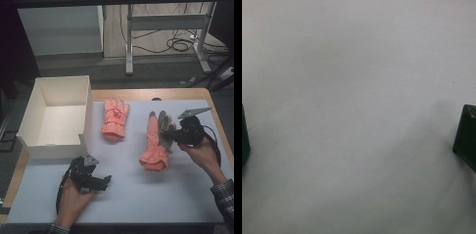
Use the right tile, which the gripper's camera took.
Tell me how far into the scene pixel x=280, y=189 sits, measured from the camera. Use millimetres. Answer in JSON.
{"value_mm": 86}

I need to know which of pixel x=415, y=172 and pixel x=432, y=68 is farther from the camera. Answer in JSON.
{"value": "pixel x=432, y=68"}

Determine whether pixel x=455, y=198 is positioned at a distance of less than 60 millimeters from the camera. Answer in JSON.
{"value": false}

For this image, is pixel x=350, y=61 less than 200 millimeters away from the camera? Answer in JSON.
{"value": true}

Give the depth of pixel x=351, y=34 relative to the camera. Use millimetres. Answer in JSON.
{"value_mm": 125}

